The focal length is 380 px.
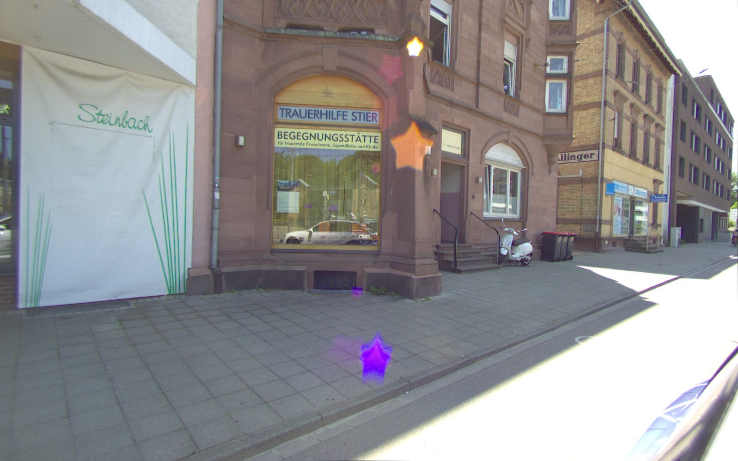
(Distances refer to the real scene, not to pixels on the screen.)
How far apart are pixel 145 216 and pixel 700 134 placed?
4816cm

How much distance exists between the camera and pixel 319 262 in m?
7.08

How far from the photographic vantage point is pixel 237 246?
6.80 meters

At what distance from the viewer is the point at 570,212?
68.0 feet

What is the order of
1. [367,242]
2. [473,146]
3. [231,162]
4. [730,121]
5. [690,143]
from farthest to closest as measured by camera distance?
[730,121]
[690,143]
[473,146]
[367,242]
[231,162]

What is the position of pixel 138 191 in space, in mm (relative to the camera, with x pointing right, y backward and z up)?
(-3408, -5767, 508)

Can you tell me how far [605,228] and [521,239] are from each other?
35.4ft

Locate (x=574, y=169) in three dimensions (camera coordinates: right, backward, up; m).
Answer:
(11.33, -20.60, 2.91)

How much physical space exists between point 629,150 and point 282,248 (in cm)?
2276

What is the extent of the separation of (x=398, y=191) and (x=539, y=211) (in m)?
9.33

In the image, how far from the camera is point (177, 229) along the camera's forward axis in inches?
241

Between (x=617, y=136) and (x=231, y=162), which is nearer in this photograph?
(x=231, y=162)

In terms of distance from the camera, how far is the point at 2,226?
522 centimetres

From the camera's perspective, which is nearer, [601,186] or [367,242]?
[367,242]

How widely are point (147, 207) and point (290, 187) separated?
2.46 m

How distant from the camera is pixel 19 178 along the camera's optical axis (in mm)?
4876

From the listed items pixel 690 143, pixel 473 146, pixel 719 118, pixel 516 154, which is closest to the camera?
pixel 473 146

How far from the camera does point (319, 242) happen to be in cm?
746

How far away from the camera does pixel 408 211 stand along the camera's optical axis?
275 inches

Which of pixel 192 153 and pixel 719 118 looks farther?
pixel 719 118

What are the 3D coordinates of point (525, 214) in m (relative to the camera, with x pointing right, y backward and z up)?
(5.91, -13.97, 0.41)

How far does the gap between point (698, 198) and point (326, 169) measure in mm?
42756

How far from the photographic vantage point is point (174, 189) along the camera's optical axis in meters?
6.11
